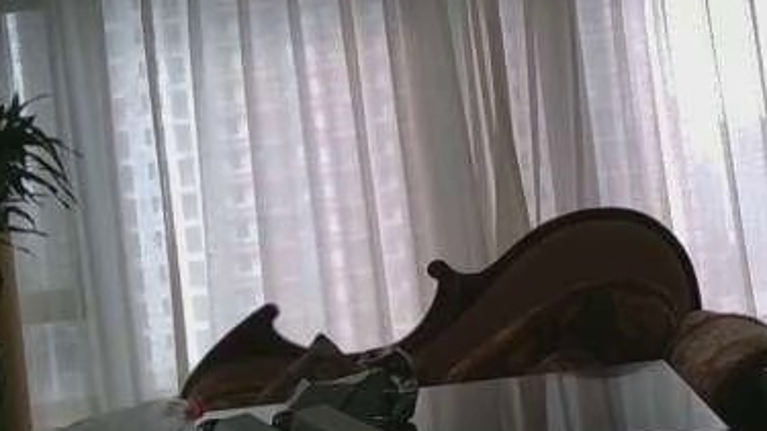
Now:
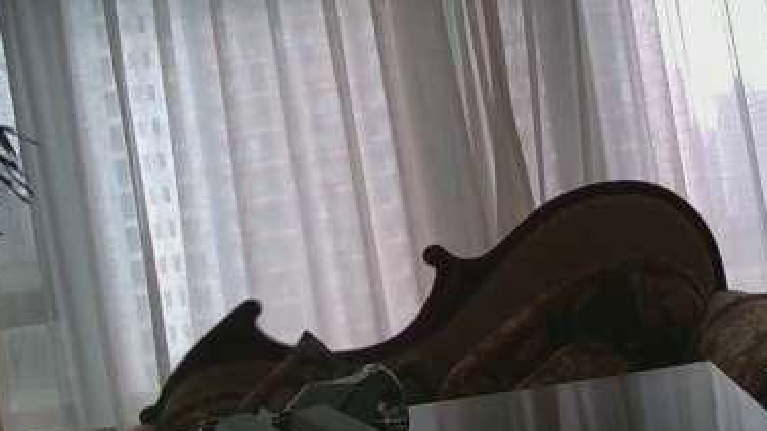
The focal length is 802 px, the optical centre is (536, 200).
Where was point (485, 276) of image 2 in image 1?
[483, 290]
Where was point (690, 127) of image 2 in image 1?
[676, 159]
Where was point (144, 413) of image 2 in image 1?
[165, 403]
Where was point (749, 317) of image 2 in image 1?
[714, 333]
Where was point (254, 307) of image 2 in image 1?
[272, 310]
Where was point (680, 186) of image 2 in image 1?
[663, 214]
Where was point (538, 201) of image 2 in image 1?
[534, 222]
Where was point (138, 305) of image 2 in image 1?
[161, 306]
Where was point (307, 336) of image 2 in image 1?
[321, 337]
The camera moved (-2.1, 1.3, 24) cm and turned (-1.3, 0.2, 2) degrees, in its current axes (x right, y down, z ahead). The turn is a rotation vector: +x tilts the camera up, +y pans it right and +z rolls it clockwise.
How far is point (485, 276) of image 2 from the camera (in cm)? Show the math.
In image 1: (483, 290)
Lens distortion: small
Without the rotation = (483, 290) rotated by (1.3, -0.2, -2) degrees = (483, 273)
Parallax in y = 273 − 276 = -3 px, too small to triangulate
Estimated depth ≈ 227.1 cm
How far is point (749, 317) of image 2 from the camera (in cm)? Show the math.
In image 1: (714, 333)
Lens distortion: small
Without the rotation = (714, 333) rotated by (1.3, -0.2, -2) degrees = (715, 308)
Parallax in x = 715 − 749 = -34 px
Pixels from centre = 715 − 536 = 179 px
Depth = (focal length × move right − pixels from centre × move ahead) ÷ parallax = (802 × (-2.1) − 179 × 24) ÷ (-34) = (-1684.2 − 4296) ÷ (-34) = -5980.2 ÷ (-34) = 175.9 cm
